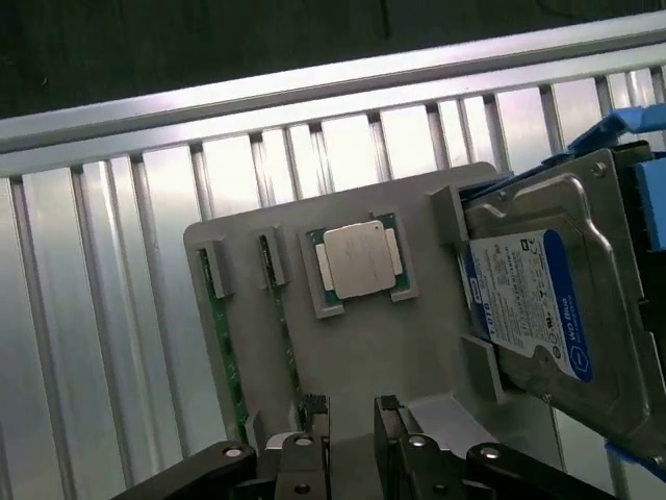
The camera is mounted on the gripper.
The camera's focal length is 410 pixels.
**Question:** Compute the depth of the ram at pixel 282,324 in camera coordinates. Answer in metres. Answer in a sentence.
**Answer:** From the viewpoint of this photo, the ram at pixel 282,324 is 0.259 m away.

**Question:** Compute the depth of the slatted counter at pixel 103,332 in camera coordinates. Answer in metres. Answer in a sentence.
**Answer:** From the viewpoint of this photo, the slatted counter at pixel 103,332 is 0.265 m away.

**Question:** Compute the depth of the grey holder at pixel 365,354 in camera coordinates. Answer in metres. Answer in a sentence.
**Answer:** From the viewpoint of this photo, the grey holder at pixel 365,354 is 0.262 m away.

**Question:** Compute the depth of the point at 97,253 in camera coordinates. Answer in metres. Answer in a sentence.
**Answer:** From the viewpoint of this photo, the point at 97,253 is 0.266 m away.

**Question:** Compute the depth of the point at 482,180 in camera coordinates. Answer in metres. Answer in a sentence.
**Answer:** From the viewpoint of this photo, the point at 482,180 is 0.226 m away.

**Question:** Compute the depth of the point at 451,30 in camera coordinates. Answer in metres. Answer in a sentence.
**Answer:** From the viewpoint of this photo, the point at 451,30 is 1.127 m away.

